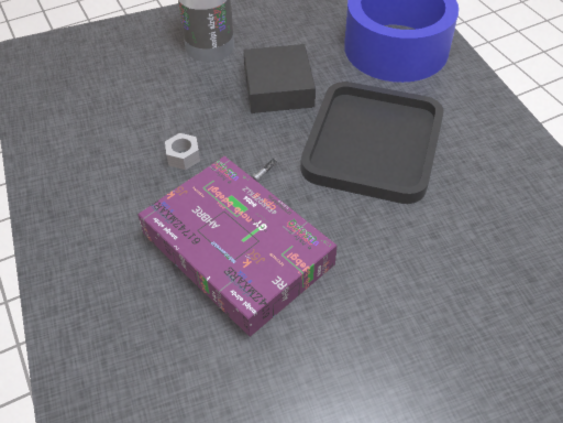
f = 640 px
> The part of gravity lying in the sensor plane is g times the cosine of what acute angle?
around 51 deg
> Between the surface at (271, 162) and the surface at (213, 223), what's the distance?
around 8.8 centimetres
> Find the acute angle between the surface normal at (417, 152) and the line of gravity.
around 0 deg
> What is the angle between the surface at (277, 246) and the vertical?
around 90 deg
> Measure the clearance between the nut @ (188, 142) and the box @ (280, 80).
around 6.0 centimetres
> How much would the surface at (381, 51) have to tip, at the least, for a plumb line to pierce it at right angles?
around 90 deg
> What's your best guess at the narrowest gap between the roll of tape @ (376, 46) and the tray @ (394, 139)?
around 2.5 centimetres
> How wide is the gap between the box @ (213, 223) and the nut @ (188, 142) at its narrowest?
around 2.8 centimetres
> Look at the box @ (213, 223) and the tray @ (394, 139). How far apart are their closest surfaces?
around 4.3 centimetres
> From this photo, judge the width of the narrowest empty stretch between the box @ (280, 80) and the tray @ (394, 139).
around 0.7 centimetres
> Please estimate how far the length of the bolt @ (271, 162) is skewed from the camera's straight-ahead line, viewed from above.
around 39 deg
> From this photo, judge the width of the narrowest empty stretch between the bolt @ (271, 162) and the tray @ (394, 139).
around 2.0 centimetres
